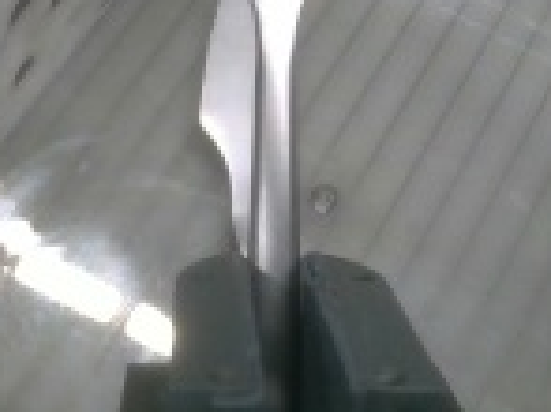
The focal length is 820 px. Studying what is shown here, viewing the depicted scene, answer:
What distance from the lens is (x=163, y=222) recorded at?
0.195 meters

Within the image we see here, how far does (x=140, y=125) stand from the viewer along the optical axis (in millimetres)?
203

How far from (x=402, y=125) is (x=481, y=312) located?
5.2 centimetres

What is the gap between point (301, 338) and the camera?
8.7cm

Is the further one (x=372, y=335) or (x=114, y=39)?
(x=114, y=39)

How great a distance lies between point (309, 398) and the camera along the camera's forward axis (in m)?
0.085

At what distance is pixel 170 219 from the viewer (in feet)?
0.640

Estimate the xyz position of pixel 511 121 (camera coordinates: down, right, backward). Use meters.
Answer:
(-0.022, 0.061, -0.221)

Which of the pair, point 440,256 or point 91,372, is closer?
point 91,372

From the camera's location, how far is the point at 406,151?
0.699ft

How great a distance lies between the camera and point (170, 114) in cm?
20.5

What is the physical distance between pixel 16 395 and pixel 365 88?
0.382 ft

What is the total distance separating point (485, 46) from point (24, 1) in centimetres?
12.3

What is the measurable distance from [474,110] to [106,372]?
117 millimetres

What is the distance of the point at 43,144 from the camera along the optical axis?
196 millimetres

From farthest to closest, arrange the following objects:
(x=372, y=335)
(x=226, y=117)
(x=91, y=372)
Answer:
1. (x=226, y=117)
2. (x=91, y=372)
3. (x=372, y=335)

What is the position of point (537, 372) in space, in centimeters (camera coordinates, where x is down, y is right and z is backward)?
(4.0, 6.2, -19.7)

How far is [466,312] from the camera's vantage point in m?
0.199

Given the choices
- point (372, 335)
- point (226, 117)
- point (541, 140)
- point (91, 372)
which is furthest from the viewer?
point (541, 140)

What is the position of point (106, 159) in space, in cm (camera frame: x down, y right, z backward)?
(-1.1, -4.2, -19.8)

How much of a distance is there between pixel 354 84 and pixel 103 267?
0.267 ft

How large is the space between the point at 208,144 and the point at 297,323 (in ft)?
0.399
